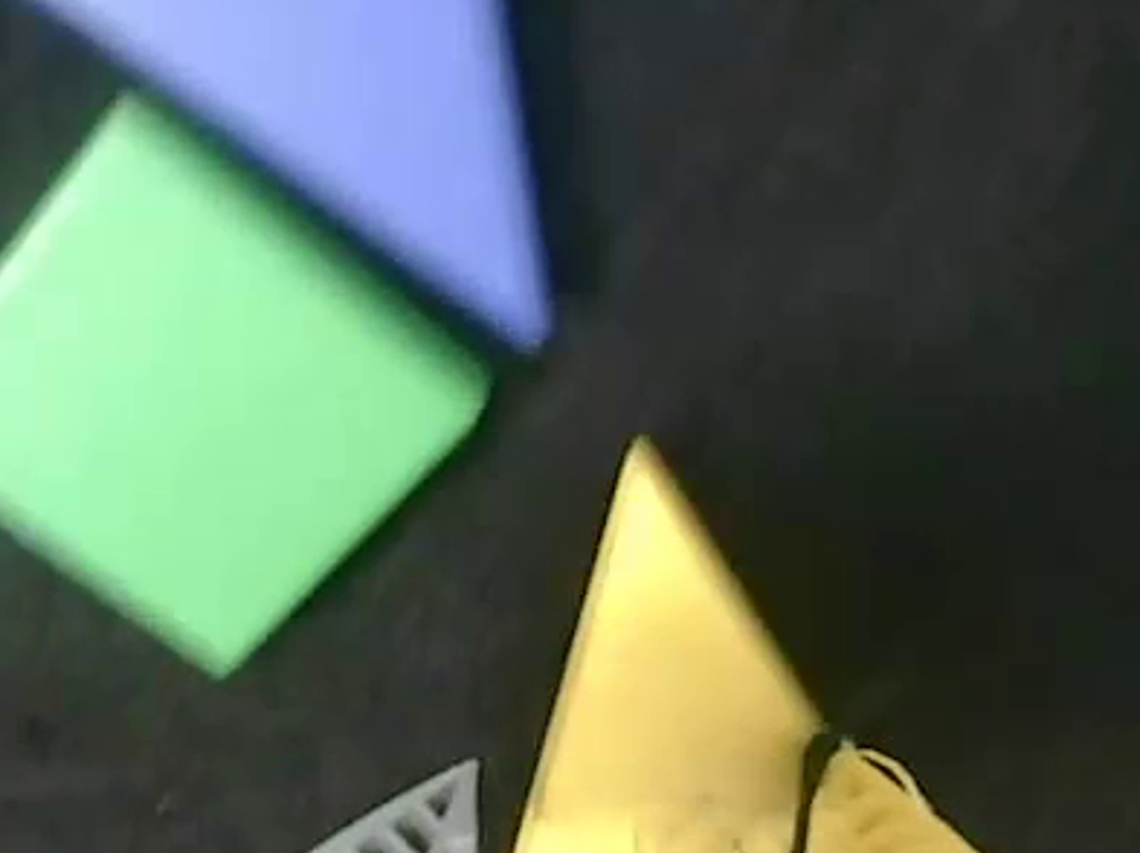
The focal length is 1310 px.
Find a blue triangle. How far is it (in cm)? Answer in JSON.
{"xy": [337, 44], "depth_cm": 9.9}
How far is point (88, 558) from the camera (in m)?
0.114
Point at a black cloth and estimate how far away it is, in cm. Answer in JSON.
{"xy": [1039, 282], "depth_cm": 11.1}
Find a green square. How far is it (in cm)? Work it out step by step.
Location: (181, 393)
Endpoints: (65, 567), (318, 232)
Apparent size = √((318 - 65)² + (567 - 232)²) = 420 px
True size ≈ 3.7 cm
Distance from the camera = focal length · true size / apparent size = 1310 · 3.7 / 420 = 11.5 cm
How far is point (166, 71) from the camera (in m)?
0.100
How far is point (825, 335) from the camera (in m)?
0.114
